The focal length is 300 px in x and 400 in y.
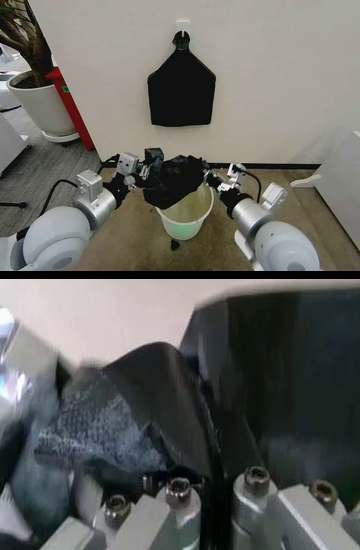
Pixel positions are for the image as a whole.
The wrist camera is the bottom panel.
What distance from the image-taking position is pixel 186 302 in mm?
616

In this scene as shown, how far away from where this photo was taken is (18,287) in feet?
2.044

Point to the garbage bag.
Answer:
(154,397)

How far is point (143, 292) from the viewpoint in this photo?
0.609m

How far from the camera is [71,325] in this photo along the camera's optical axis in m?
0.687

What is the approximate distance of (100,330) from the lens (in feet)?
2.267

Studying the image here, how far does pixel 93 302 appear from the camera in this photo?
0.636 metres

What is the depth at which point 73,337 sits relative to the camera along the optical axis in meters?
0.711

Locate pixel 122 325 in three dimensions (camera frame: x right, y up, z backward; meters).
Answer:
(-0.134, 0.153, -0.677)

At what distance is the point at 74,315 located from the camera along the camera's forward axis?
26.17 inches
